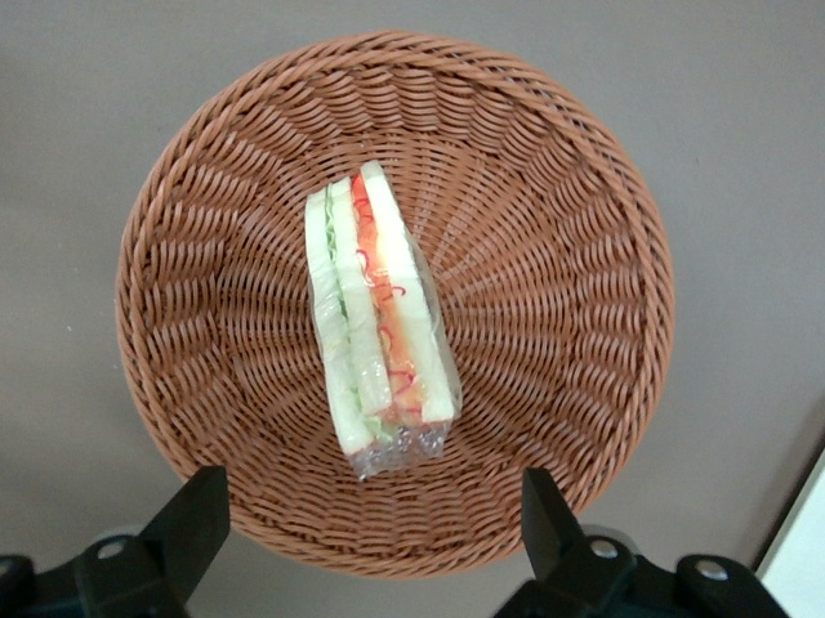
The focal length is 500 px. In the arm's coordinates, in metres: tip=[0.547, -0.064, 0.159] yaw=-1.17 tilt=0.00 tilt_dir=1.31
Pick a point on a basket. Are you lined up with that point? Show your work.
Basket: at (531, 215)
Spot straight below the gripper: (384, 439)
Error right in the picture ≈ 0.081 m
Error up in the picture ≈ 0.088 m
Picture right, in the arm's axes = (cos(yaw), sin(yaw)) = (cos(-1.17), sin(-1.17)) = (0.390, -0.921)
Picture up, in the arm's axes = (-sin(yaw), cos(yaw)) = (0.921, 0.390)
Move = error right × picture right + error up × picture up = 0.081 × (0.390, -0.921) + 0.088 × (0.921, 0.390) = (0.113, -0.040) m
Goal = tip + move = (0.547, -0.064) + (0.113, -0.040) = (0.660, -0.104) m
Distance to move = √(0.113² + (-0.040)²) = 0.120 m
Lined up (within 0.02 m)? 0.120 ≥ 0.02, so no
